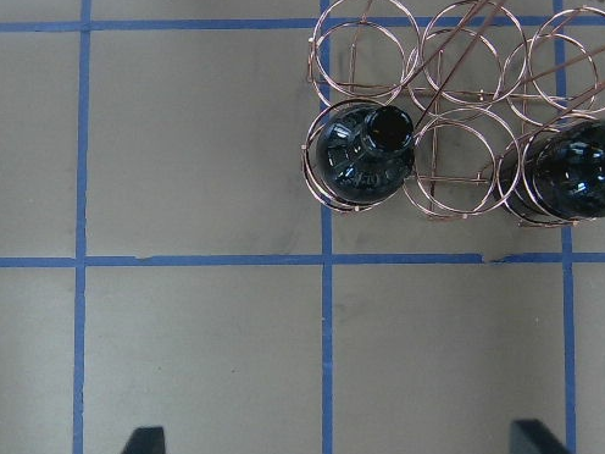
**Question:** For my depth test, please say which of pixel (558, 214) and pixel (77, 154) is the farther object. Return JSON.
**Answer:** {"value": "pixel (77, 154)"}

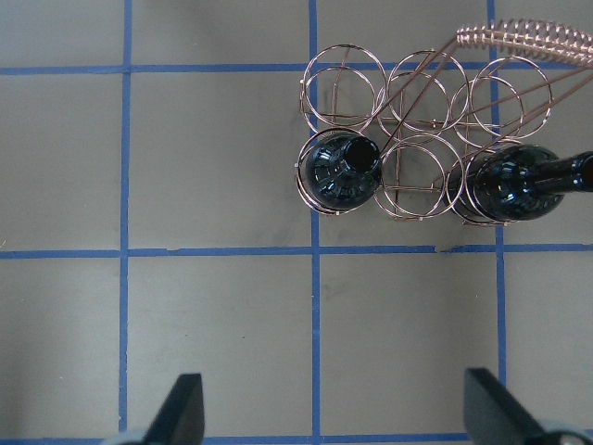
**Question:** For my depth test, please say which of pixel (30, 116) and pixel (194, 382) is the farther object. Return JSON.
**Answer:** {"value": "pixel (30, 116)"}

